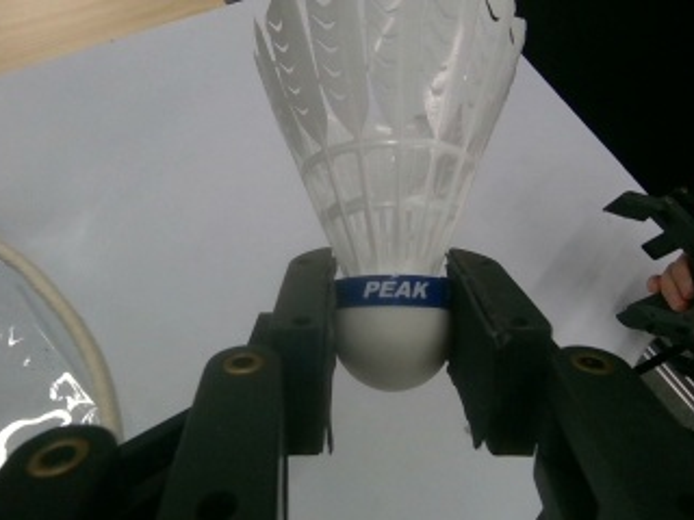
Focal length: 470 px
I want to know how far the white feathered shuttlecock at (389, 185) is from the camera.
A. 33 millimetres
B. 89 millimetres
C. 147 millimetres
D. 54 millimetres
B

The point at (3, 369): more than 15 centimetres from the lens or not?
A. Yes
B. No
A

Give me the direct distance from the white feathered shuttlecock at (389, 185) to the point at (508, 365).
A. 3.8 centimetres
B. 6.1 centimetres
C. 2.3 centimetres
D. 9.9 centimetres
A

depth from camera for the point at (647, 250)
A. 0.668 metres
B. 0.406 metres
B

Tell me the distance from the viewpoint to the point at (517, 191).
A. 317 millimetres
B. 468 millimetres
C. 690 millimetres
B

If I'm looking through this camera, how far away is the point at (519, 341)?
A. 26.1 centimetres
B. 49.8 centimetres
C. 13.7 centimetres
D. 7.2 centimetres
D

